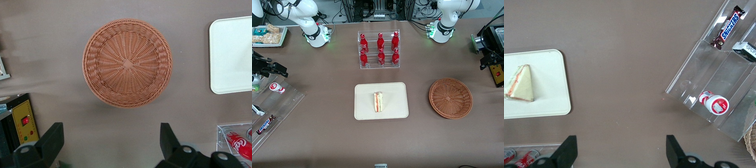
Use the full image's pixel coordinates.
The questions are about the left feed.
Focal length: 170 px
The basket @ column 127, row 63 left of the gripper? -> no
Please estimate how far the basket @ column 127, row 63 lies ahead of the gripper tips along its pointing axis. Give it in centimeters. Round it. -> roughly 42 centimeters
